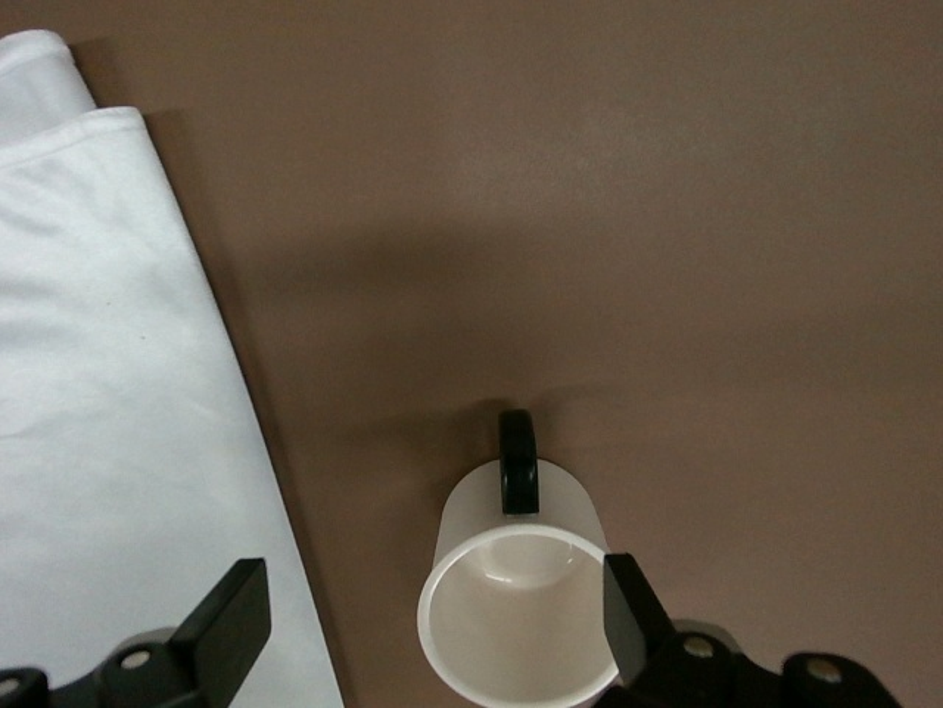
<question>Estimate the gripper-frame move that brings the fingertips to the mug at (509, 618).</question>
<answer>The hand-frame displacement from the fingertips to the mug at (509, 618) is 3.1 cm to the right, 10.3 cm down and 14.1 cm forward.</answer>
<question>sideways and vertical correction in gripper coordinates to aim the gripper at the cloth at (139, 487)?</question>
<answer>In the tool frame, pointing the fingers straight at the cloth at (139, 487) calls for a shift of 18.3 cm to the left and 3.6 cm down.</answer>
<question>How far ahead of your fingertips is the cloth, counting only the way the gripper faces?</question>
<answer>16.4 cm in the pointing direction.</answer>
